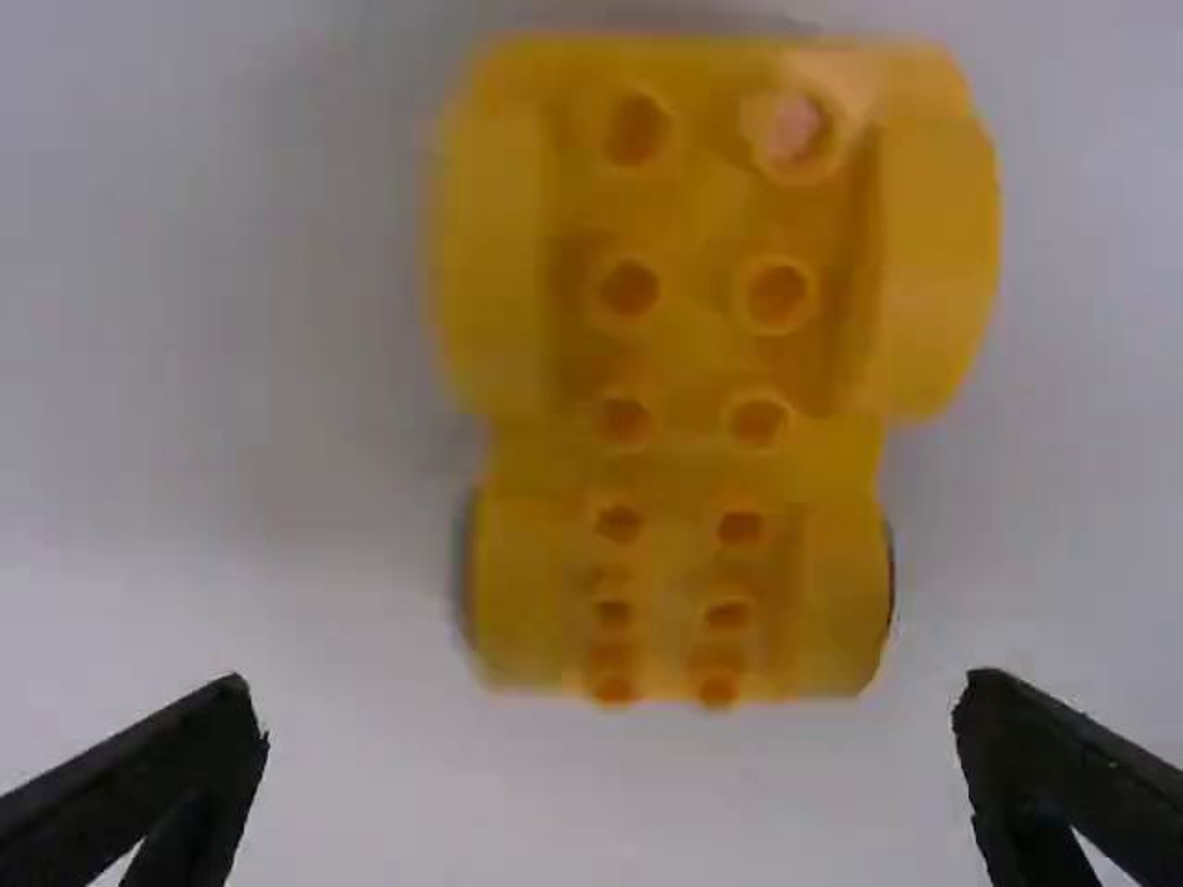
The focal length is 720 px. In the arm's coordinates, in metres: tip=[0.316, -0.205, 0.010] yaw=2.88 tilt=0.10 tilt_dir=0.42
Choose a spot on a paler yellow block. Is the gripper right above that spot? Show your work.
Paler yellow block: pixel (716, 250)
Spot straight below the gripper: (618, 635)
Gap right in the picture ~ 0.011 m
Gap up in the picture ~ 0.057 m
Picture right, in the arm's axes = (cos(yaw), sin(yaw)) = (cos(2.88), sin(2.88)) = (-0.966, 0.259)
Picture up, in the arm's axes = (-sin(yaw), cos(yaw)) = (-0.259, -0.966)
Move = gap right * picture right + gap up * picture up = 0.011 * (-0.966, 0.259) + 0.057 * (-0.259, -0.966) = (-0.025, -0.052) m
Goal = tip + move = (0.316, -0.205) + (-0.025, -0.052) = (0.291, -0.257) m
Distance to move = sqrt((-0.025)**2 + (-0.052)**2) = 0.058 m
Lined up (within 0.02 m)? 0.058 >= 0.02, so no
